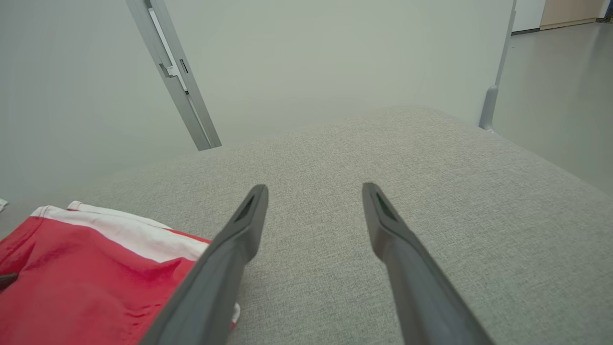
(1) Find the distance between the spot at 507,258 and the camera. Report lengths in millimeters.
Solution: 178
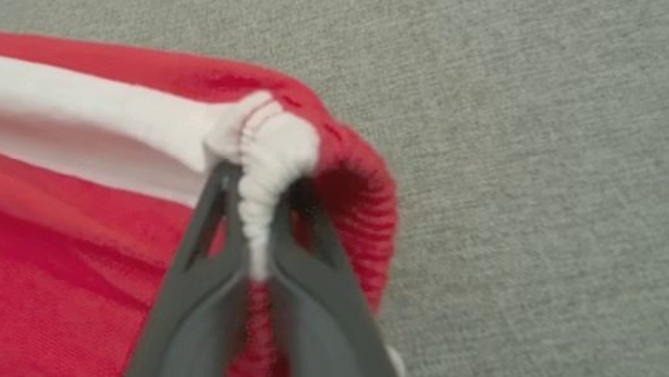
(2) Find the distance between the spot at 469,91 and the camera. Report lengths in millimeters.
Solution: 165
